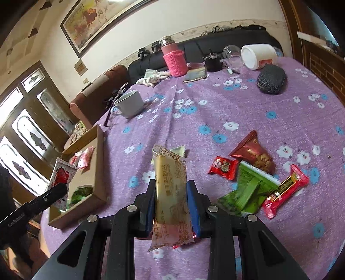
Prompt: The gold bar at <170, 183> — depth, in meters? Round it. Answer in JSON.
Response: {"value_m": 0.11}

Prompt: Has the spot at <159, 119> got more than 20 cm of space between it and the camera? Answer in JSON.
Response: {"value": true}

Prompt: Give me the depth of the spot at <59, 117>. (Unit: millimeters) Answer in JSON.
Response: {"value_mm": 2256}

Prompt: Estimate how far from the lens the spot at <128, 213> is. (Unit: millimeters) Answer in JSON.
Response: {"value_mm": 74}

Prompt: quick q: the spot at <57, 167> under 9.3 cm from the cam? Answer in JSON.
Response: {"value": false}

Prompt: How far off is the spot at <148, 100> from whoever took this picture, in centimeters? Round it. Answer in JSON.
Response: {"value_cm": 43}

